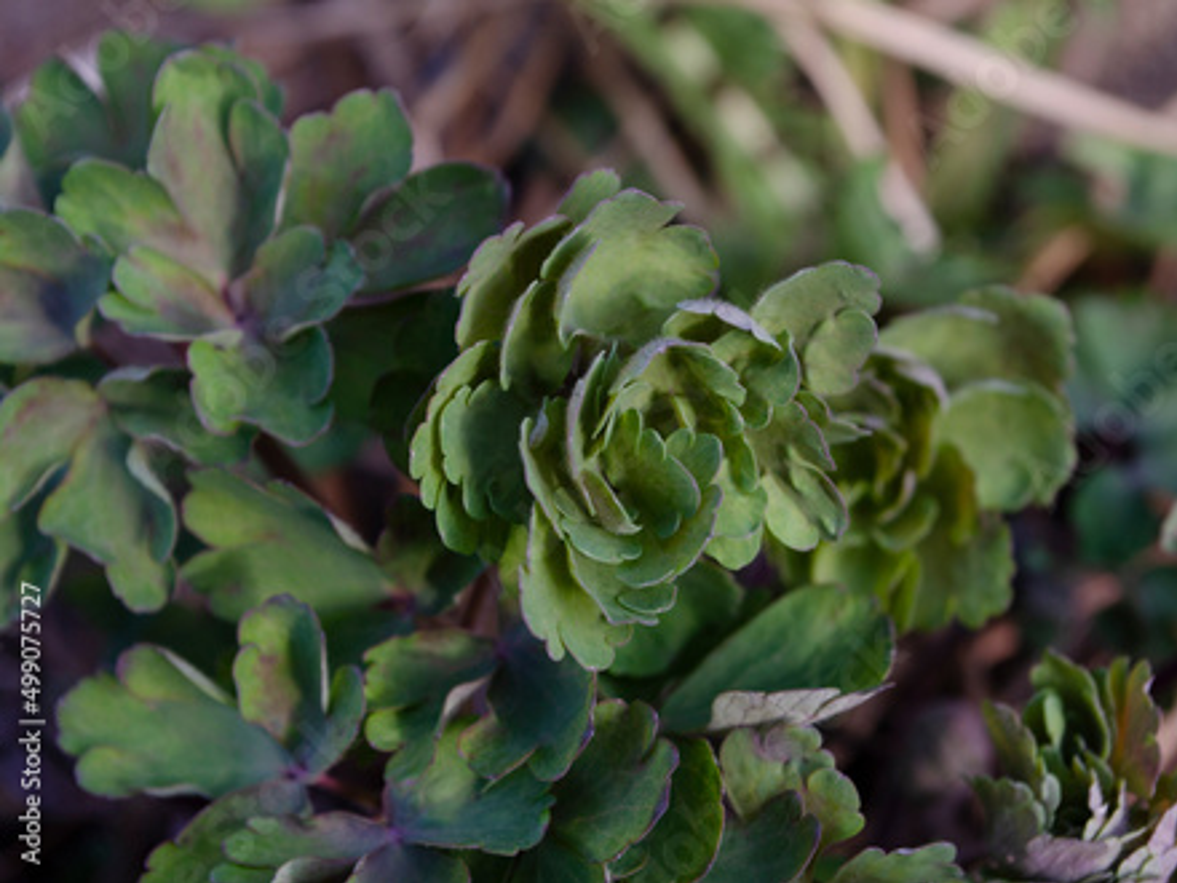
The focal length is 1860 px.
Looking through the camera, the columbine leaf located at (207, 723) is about 9.6 inches away.
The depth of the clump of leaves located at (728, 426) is 8.7 inches.
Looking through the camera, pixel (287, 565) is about 9.9 inches away.
